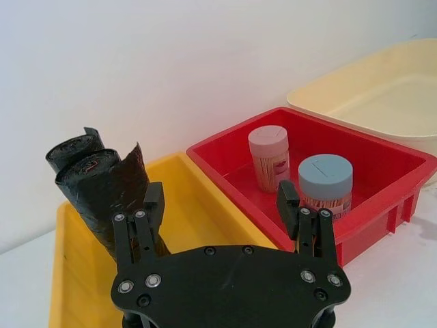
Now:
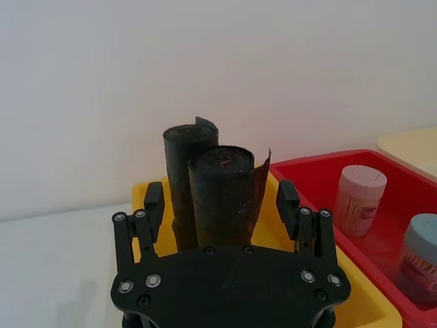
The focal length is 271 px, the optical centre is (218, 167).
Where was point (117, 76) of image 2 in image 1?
[11, 106]
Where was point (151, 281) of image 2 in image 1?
on the gripper
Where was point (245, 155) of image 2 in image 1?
[109, 155]
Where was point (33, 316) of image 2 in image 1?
out of view
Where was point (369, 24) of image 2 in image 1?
out of view
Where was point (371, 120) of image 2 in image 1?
[284, 77]
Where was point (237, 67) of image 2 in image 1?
[132, 65]
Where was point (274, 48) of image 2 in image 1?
[162, 37]
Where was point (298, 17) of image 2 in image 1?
[175, 0]
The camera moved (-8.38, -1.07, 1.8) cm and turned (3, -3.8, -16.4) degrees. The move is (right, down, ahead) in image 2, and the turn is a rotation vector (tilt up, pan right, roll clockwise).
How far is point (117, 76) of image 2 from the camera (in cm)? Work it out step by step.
Same point in image 1: (11, 106)
Lens distortion: small
Without the rotation = (11, 106) rotated by (-3, 3.8, 16.4) degrees = (62, 73)
Shift in x = 62 - 117 = -55 px
Pixels from centre = 62 - 218 = -156 px
Depth = (focal length * move right - pixels from centre * move ahead) / shift = (271 * (-8.38) - (-156) * 1.8) / (-55) = (-2270.98 - (-280.8)) / (-55) = -1990.18 / (-55) = 36.2 cm
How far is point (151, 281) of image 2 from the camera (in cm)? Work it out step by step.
Same point in image 1: it moves with the camera, so can't triangulate
Depth by eye ≈ 9.9 cm
